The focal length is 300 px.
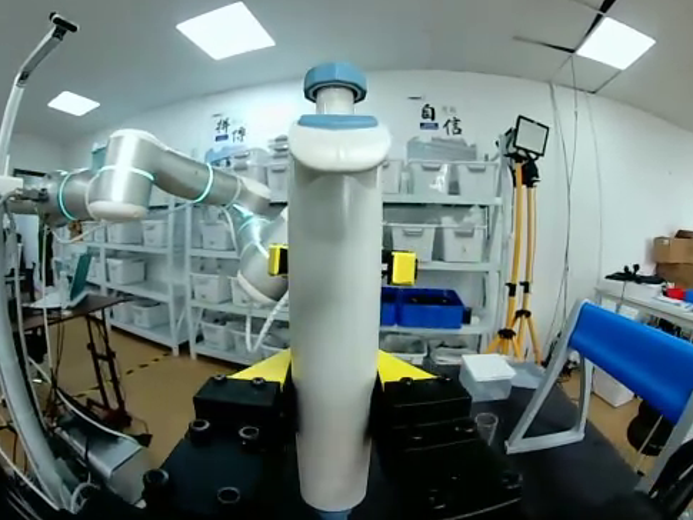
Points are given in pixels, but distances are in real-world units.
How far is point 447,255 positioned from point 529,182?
0.790m

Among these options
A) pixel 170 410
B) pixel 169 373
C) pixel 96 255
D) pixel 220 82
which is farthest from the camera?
pixel 96 255

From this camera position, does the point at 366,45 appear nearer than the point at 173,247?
Yes

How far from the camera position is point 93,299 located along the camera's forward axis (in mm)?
1184

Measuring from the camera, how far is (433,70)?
7.372ft

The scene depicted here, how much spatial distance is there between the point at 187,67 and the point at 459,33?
237.8cm

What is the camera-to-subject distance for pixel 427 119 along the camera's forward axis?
7.533 ft

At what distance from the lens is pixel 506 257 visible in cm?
174.8

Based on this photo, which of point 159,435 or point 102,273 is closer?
point 159,435

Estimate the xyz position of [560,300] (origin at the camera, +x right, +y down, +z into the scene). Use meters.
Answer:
(1.896, 0.388, 2.162)

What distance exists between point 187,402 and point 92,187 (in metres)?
1.699

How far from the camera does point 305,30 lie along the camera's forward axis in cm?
176.6

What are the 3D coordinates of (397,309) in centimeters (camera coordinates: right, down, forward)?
(33.1, 31.8, 190.9)

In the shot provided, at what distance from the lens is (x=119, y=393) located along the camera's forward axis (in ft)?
3.937

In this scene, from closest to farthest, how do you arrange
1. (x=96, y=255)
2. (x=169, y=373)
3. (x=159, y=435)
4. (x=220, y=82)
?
(x=159, y=435)
(x=169, y=373)
(x=220, y=82)
(x=96, y=255)

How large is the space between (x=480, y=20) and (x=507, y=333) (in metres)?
2.118

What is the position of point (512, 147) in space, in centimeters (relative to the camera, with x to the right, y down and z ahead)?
(97.1, -63.4, 147.4)

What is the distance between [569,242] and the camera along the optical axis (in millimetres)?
2132

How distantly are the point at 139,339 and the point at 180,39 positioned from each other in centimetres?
280.1

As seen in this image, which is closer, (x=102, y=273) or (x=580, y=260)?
(x=580, y=260)

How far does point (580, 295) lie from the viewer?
7.002 ft

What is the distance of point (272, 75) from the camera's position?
2424mm

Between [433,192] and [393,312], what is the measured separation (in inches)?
31.84
